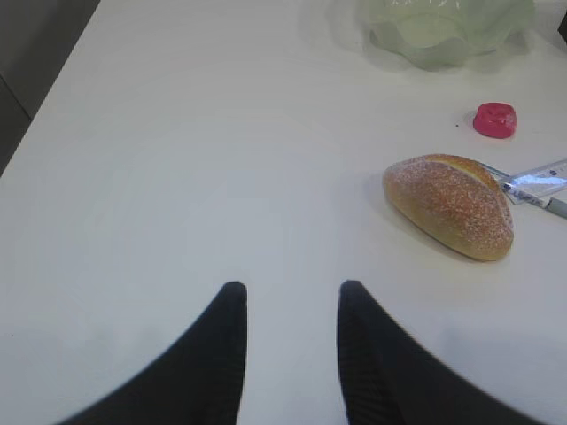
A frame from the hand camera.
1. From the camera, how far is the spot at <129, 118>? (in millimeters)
495 mm
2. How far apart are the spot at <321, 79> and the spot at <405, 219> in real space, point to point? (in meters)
0.217 m
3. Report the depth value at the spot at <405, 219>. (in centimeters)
40.1 cm
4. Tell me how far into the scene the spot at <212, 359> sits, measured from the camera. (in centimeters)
8.0 cm
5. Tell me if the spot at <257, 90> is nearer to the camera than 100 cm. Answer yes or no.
yes
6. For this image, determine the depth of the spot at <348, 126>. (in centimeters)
47.7 cm
